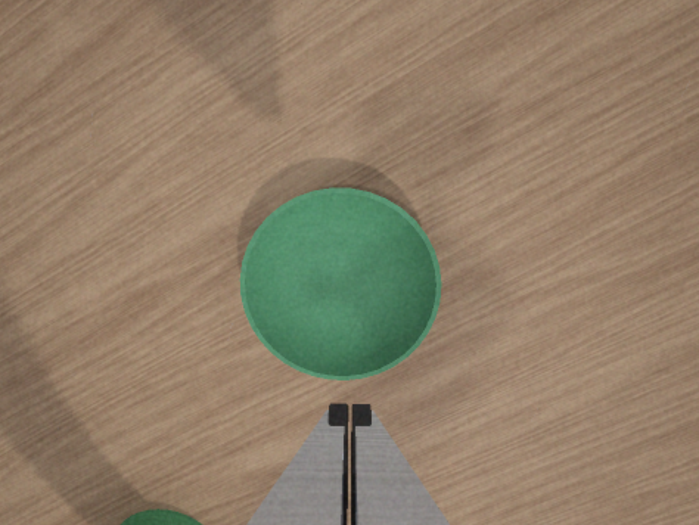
<question>Is the bowl seen at (341, 283) or is the surface at (112, 475) the farther one from the camera? Answer in a sentence.</question>
<answer>The surface at (112, 475) is farther.</answer>
<question>Is the surface at (279, 459) or is the surface at (360, 277) the farther one from the camera? Answer in a sentence.</question>
<answer>The surface at (279, 459) is farther.</answer>
<question>Is the surface at (415, 375) or is the surface at (493, 121) the farther one from the camera? Answer in a sentence.</question>
<answer>The surface at (415, 375) is farther.</answer>
